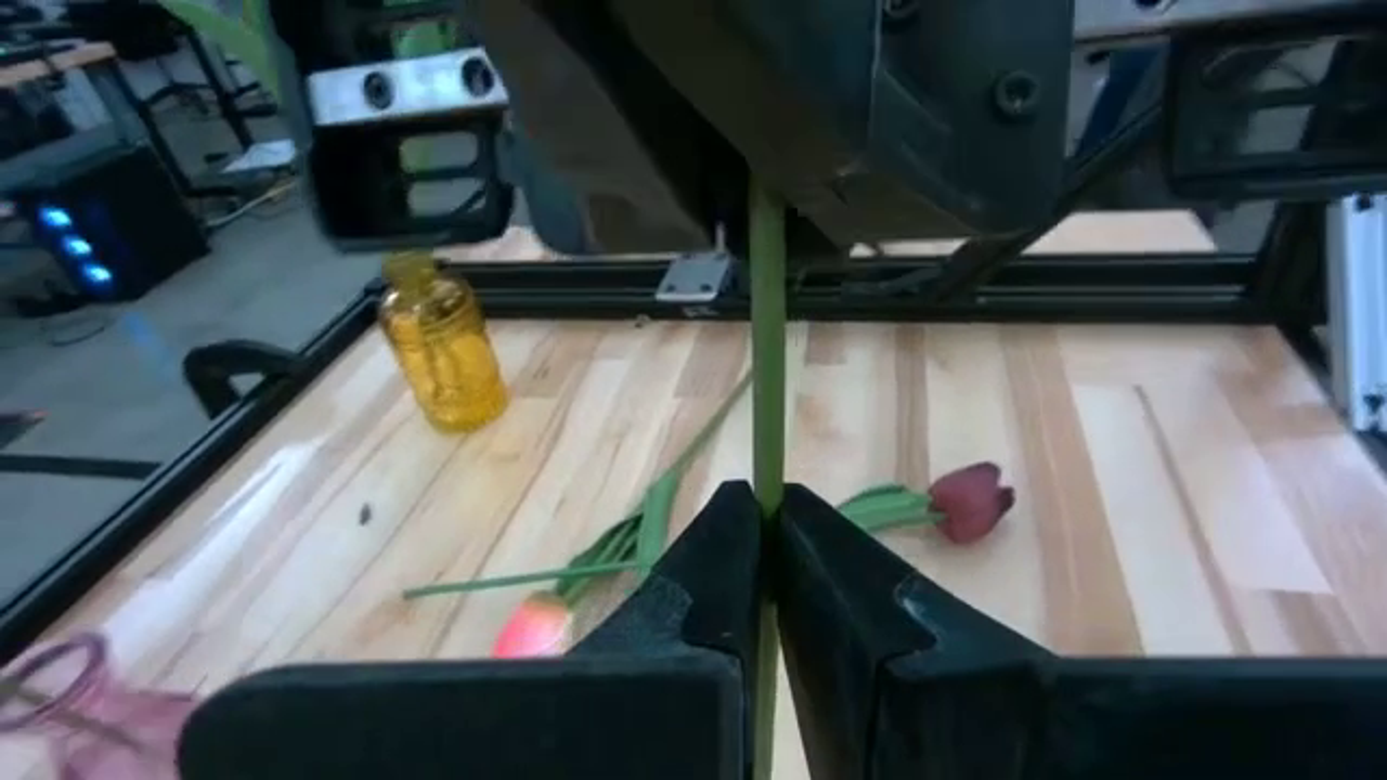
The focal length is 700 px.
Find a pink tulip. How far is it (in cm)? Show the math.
Location: (536, 635)
Edge pixels: (506, 625), (571, 625)
Apparent span = 571 − 506 = 65 px
True span ≈ 3.0 cm
Depth = focal length × true span / apparent span = 700 × 3.0 / 65 = 32.3 cm
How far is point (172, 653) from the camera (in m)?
0.380
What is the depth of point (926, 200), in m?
0.088
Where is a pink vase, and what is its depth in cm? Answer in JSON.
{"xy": [126, 748], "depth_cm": 25.5}
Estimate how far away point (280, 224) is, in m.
3.502
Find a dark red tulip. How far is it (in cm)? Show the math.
Location: (969, 497)
Edge pixels: (956, 470), (987, 532)
Apparent span = √((987 − 956)² + (532 − 470)²) = 69 px
True span ≈ 3.5 cm
Depth = focal length × true span / apparent span = 700 × 3.5 / 69 = 35.5 cm
